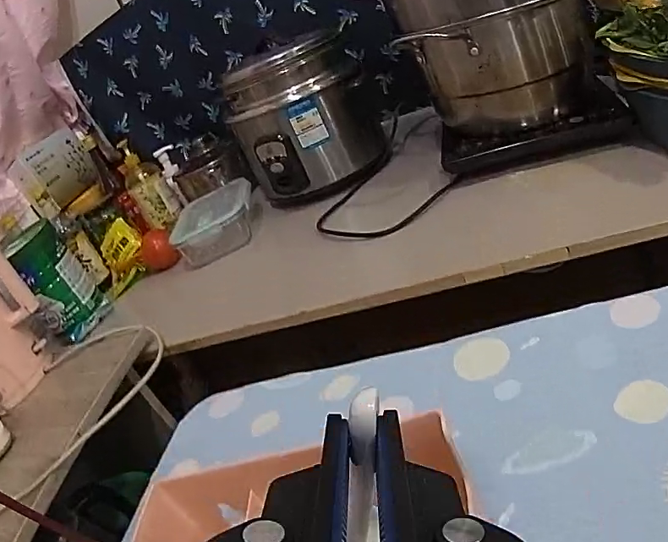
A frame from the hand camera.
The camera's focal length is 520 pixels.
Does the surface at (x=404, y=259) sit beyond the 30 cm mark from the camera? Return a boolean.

true

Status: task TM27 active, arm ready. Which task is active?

The active task is TM27.

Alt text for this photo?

A gripper holds a white object above a table in a kitchen with pots and bottles on the counter.

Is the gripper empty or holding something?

The gripper is closed around a white object.

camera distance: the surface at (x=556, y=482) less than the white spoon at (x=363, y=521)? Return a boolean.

false

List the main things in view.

Rice cooker, steel pot, black cooktop, clear container, bottles, leafy greens, pink tray, gripper

